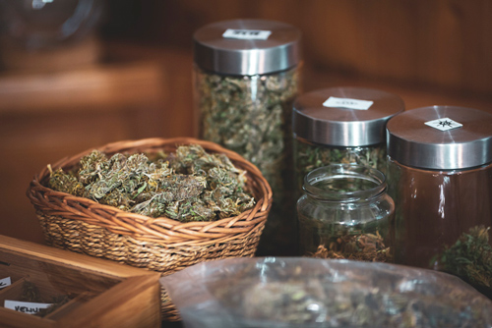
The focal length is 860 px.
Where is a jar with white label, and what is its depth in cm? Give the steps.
Position in the image: (251, 106)
Edge pixels: (233, 20), (282, 253)
Size in the image = sqrt((282 - 233)^2 + (253 - 20)^2) = 238 px
Actual size ≈ 25.0 cm
Depth = focal length * actual size / size in the image = 860 * 25.0 / 238 = 90.3 cm
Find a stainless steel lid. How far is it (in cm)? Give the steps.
Position in the image: (344, 117)
Edge pixels: (292, 120), (403, 109)
Size in the image = sqrt((403 - 292)^2 + (120 - 109)^2) = 112 px
Actual size ≈ 10.7 cm
Depth = focal length * actual size / size in the image = 860 * 10.7 / 112 = 82.2 cm
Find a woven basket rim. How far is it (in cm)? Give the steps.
Position in the image: (147, 222)
Edge pixels: (27, 194), (269, 206)
Size in the image = sqrt((269 - 27)^2 + (206 - 194)^2) = 242 px
Actual size ≈ 20.8 cm
Depth = focal length * actual size / size in the image = 860 * 20.8 / 242 = 73.9 cm
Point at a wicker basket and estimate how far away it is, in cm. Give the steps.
Position in the image: (146, 230)
Edge pixels: (37, 216), (262, 228)
Size in the image = sqrt((262 - 37)^2 + (228 - 216)^2) = 225 px
Actual size ≈ 19.5 cm
Depth = focal length * actual size / size in the image = 860 * 19.5 / 225 = 74.5 cm
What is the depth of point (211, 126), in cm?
91.0
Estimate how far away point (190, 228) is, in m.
0.722
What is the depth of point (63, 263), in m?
0.742
